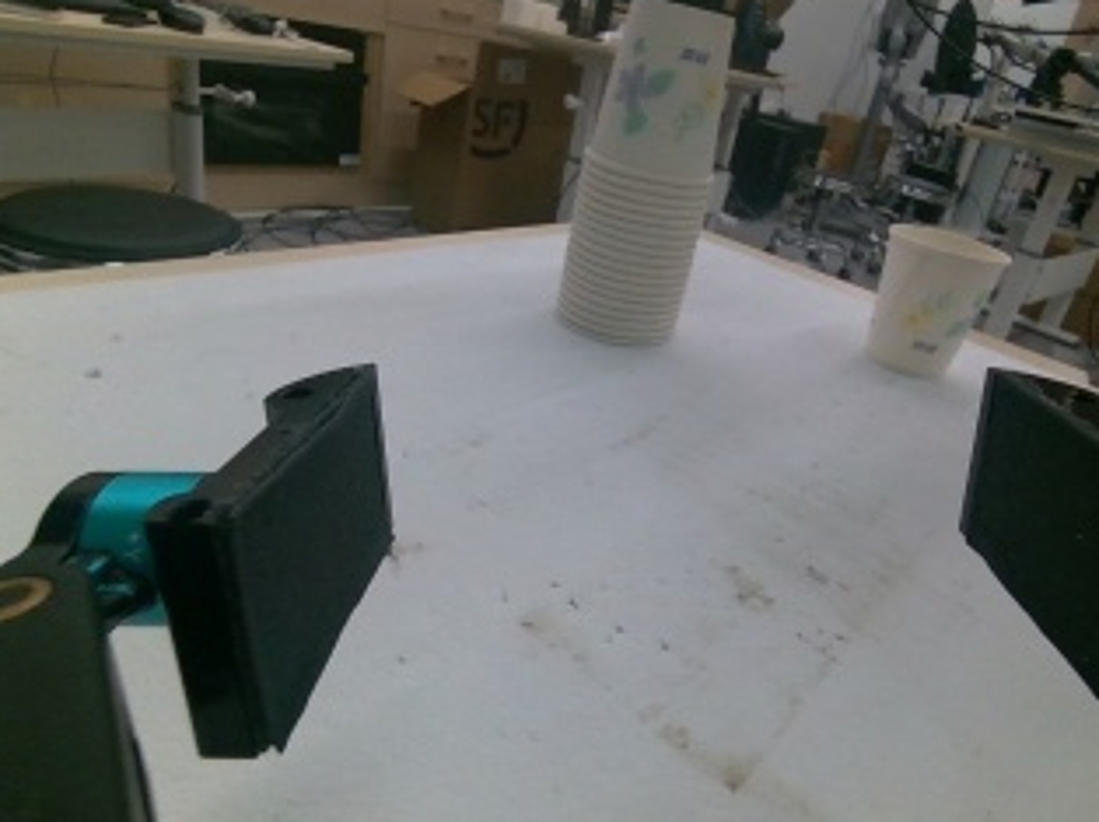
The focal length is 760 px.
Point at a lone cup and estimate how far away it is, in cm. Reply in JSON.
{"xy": [932, 299], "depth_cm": 45.2}
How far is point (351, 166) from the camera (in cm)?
283.0
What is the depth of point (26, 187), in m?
1.646
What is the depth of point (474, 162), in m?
2.623
